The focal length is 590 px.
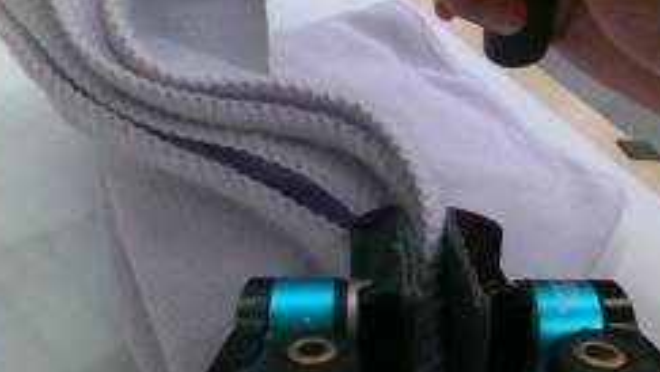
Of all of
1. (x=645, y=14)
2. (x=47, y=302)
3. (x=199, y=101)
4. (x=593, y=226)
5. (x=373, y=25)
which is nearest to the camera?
(x=199, y=101)

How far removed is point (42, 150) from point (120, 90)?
11.2 centimetres

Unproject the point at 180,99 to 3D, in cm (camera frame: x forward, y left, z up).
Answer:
(11.3, 2.8, 1.6)

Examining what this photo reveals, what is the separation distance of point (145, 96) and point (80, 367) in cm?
9.1

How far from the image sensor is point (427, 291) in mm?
95

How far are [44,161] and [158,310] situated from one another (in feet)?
0.330

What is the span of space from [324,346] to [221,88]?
61mm

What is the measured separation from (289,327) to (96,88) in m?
0.072

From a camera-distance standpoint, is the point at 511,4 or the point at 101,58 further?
the point at 511,4

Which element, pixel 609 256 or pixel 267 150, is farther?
pixel 609 256

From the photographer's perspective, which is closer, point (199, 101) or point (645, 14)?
point (199, 101)

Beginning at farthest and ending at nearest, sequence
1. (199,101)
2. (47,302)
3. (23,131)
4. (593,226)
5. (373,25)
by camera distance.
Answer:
(373,25), (593,226), (23,131), (47,302), (199,101)

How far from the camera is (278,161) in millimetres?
115

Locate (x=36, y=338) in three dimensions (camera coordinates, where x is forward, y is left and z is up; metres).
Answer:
(0.167, 0.082, -0.043)

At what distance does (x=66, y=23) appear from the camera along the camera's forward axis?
119 mm

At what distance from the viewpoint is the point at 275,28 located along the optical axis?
349mm

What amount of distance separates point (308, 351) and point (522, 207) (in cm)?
22.1

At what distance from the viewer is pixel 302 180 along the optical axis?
12.6 cm

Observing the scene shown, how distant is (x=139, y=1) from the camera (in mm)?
149

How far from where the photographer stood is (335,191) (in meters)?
0.113

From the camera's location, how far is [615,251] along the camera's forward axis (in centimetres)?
31.9

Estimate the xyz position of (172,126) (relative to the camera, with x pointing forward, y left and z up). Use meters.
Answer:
(0.120, 0.031, 0.012)

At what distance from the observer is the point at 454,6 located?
19.1 centimetres
